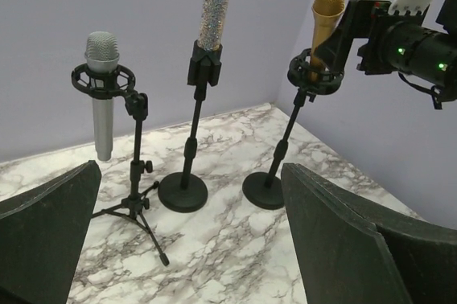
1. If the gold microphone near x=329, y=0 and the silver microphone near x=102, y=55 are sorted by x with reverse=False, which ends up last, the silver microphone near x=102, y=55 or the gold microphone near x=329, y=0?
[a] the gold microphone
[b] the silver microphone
a
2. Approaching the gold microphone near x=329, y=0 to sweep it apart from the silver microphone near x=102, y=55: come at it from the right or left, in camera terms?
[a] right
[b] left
b
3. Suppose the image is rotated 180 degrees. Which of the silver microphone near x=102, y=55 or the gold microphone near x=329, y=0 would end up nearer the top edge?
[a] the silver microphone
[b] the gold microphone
a
